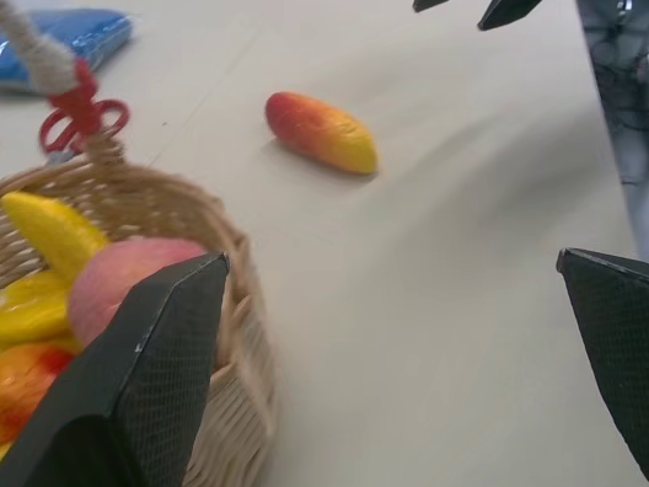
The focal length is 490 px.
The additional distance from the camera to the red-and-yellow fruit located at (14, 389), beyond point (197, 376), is 141 mm.
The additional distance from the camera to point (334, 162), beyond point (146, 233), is 99 mm.
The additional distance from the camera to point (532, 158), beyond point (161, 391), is 326 mm.
